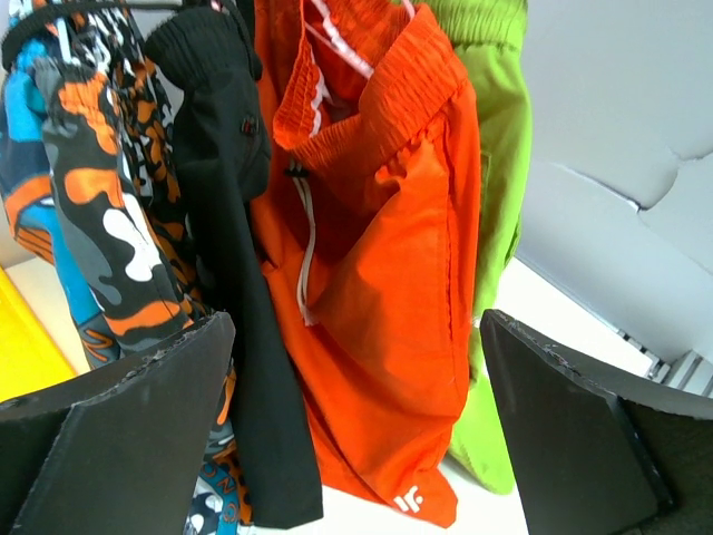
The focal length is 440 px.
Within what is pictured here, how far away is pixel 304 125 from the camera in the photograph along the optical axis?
42.1 centimetres

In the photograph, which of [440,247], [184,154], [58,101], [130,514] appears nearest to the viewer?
[130,514]

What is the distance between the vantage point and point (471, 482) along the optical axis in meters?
0.52

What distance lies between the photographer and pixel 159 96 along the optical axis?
458mm

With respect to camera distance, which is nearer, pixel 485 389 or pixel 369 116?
pixel 369 116

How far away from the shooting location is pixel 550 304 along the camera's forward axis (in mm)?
724

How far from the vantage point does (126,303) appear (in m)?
0.22

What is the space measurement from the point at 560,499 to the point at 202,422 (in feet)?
0.30

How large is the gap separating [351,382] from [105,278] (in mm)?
321

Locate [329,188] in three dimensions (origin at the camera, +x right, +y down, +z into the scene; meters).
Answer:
(-0.027, -0.074, 0.405)

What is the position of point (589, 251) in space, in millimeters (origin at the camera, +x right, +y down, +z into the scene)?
(403, -28, 748)

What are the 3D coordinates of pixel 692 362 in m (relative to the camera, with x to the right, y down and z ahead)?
(0.527, 0.150, 0.673)

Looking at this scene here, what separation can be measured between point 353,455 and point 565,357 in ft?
1.39

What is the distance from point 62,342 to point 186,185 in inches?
16.81

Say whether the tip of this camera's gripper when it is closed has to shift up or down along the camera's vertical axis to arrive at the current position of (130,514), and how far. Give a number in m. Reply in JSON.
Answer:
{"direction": "down", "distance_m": 0.031}

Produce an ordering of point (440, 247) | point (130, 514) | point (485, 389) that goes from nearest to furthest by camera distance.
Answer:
point (130, 514), point (440, 247), point (485, 389)

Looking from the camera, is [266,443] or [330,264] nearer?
[266,443]

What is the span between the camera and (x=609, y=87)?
62.4 cm

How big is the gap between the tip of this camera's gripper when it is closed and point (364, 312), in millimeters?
216

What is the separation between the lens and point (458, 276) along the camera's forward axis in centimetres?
32.8

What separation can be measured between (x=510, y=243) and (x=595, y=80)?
0.43 metres

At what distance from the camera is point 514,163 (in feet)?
1.02

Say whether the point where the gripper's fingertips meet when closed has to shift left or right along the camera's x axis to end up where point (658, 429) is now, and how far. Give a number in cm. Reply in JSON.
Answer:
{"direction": "right", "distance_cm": 4.5}

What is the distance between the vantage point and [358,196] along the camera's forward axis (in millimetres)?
373

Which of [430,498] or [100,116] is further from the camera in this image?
[430,498]

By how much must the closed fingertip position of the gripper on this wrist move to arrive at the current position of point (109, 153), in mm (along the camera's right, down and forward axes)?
(-115, -71, 53)

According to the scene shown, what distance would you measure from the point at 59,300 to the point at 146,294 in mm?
493
